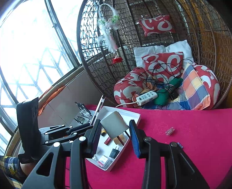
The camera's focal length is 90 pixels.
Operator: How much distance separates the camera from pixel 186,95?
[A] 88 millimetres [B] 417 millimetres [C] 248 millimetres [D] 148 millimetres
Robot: [B] 417 millimetres
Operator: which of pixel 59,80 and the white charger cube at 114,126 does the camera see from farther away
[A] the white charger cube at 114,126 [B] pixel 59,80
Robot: [B] pixel 59,80
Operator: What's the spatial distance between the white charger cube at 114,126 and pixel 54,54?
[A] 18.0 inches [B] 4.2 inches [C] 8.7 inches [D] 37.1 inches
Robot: [D] 37.1 inches
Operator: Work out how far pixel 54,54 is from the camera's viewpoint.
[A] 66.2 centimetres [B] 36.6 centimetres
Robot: [A] 66.2 centimetres
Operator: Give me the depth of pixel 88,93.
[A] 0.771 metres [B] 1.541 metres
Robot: [A] 0.771 metres
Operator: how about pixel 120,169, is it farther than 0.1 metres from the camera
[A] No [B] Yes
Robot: [B] Yes
